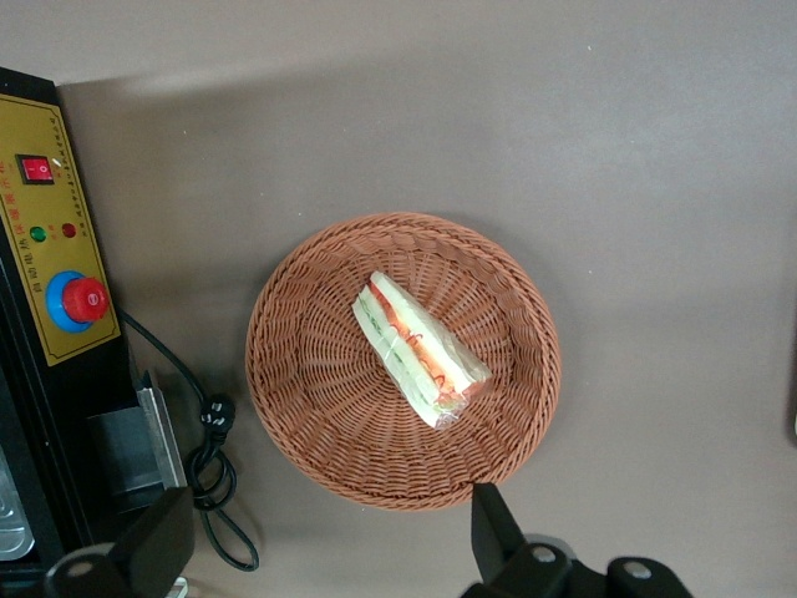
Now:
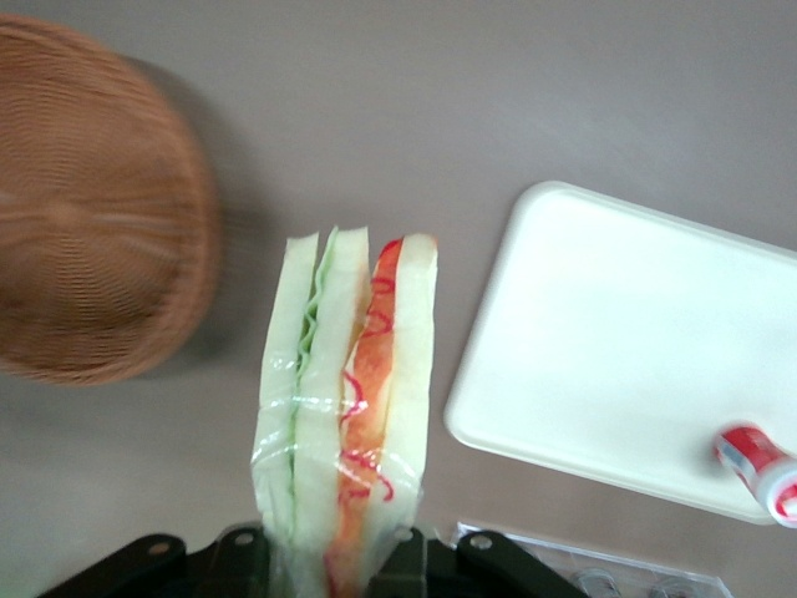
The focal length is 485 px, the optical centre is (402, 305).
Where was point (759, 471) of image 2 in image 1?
out of view
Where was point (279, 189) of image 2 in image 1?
[580, 279]
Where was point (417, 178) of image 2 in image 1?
[708, 227]
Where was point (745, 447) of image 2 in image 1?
out of view
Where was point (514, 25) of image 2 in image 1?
[771, 61]
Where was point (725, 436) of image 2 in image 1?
out of view
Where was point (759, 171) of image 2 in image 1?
out of view
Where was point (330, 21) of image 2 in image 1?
[594, 124]
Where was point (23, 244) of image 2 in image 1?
[373, 397]
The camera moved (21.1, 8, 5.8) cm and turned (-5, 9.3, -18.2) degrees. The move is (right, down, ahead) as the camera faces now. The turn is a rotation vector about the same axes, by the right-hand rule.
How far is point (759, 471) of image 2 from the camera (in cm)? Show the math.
In image 1: out of view, so can't triangulate
Depth by eye ≈ 42.3 cm
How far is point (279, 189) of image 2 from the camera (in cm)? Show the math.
In image 1: (580, 279)
Lens distortion: small
Without the rotation = (580, 279) rotated by (5, -9.3, 18.2) degrees = (502, 282)
Parallax in x = 502 - 279 = 223 px
Pixels from centre = 502 - 402 = 100 px
Depth = (focal length · move right - pixels from centre · move ahead) / parallax = (485 · 21.1 - 100 · 5.8) / 223 = (10233.5 - 580) / 223 = 9653.5 / 223 = 43.3 cm
